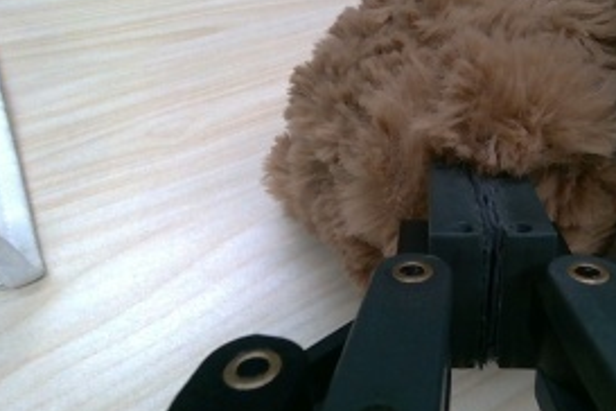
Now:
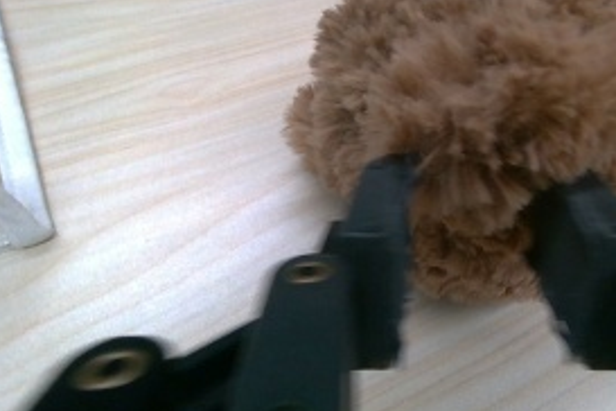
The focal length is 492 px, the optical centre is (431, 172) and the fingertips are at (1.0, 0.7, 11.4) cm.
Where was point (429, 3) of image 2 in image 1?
[391, 60]
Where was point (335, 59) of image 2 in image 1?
[307, 114]
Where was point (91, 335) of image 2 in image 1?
[79, 370]
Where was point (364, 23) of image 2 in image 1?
[332, 79]
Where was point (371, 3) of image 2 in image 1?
[338, 60]
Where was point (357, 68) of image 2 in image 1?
[329, 122]
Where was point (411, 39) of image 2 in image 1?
[378, 91]
